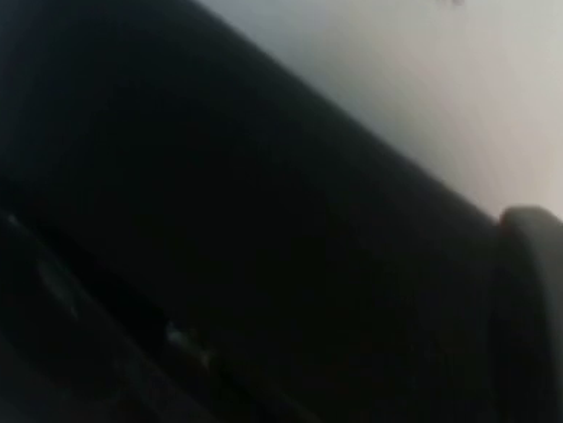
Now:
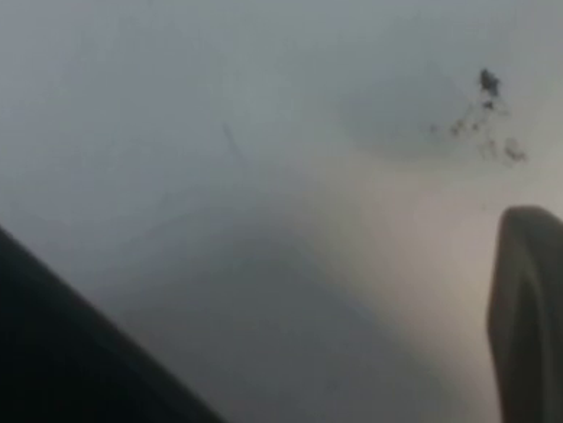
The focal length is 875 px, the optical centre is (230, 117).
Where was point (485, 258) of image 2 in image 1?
[440, 69]
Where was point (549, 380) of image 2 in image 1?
on the gripper
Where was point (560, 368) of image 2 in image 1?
on the gripper
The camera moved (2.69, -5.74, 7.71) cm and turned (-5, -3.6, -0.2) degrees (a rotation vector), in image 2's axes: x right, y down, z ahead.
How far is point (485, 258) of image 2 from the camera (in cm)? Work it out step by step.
In image 1: (440, 69)
Lens distortion: small
Corrected for the turn = (440, 69) rotated by (5, 3.6, 0.2) degrees = (502, -9)
Parallax in y = -9 − 258 = -267 px
Pixels from centre = -9 − 117 = -126 px
Depth = (focal length × move down − pixels from centre × move ahead) ÷ parallax = (875 × (-5.74) − (-126) × 7.71) ÷ (-267) = (-5022.5 − (-971.46)) ÷ (-267) = -4051.04 ÷ (-267) = 15.2 cm
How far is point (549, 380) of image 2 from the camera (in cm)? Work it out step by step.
In image 1: it moves with the camera, so can't triangulate
Depth by eye ≈ 7.7 cm
